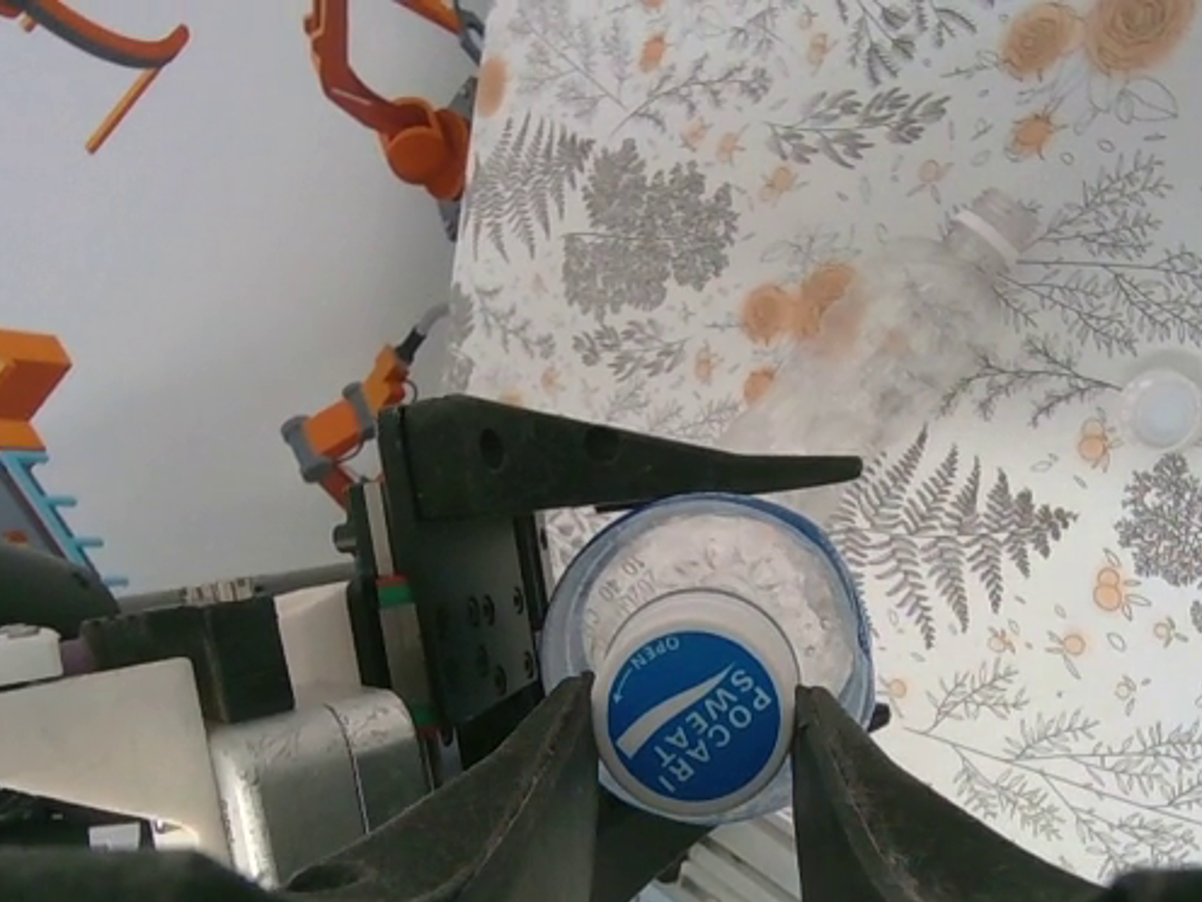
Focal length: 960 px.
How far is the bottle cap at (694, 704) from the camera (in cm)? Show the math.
Actual size ≈ 2.8 cm
Edge pixels: (595, 691), (790, 717)
Size in pixels = √((790 - 595)² + (717 - 691)²) = 197 px
Distance from the camera = focal length × actual size / size in pixels = 960 × 2.8 / 197 = 13.6 cm
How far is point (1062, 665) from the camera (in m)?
0.39
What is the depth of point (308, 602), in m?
0.17
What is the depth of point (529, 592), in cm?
21.9
